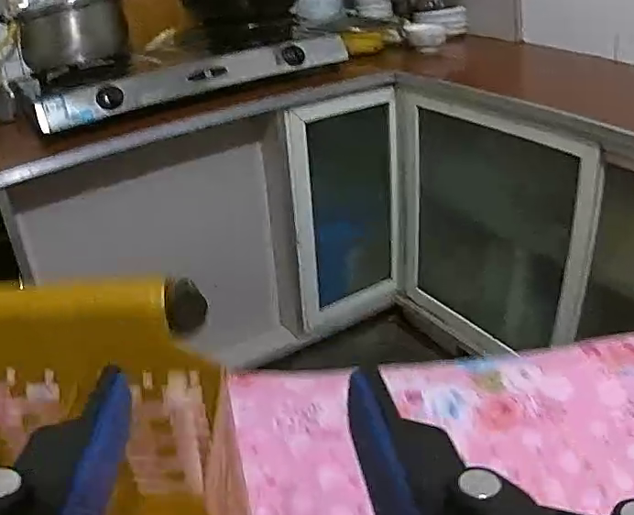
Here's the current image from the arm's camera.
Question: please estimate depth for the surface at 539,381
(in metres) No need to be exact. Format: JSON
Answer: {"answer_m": 0.4}

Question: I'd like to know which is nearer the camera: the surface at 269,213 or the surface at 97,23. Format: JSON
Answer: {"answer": "surface at 97,23"}

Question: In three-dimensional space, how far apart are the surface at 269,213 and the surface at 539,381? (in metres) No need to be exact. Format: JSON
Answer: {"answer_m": 1.0}

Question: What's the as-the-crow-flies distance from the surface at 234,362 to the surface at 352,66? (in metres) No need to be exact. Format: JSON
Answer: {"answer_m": 0.8}

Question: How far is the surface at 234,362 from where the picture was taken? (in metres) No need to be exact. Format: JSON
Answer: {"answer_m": 1.4}

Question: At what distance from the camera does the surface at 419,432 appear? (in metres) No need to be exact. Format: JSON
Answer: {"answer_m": 0.1}

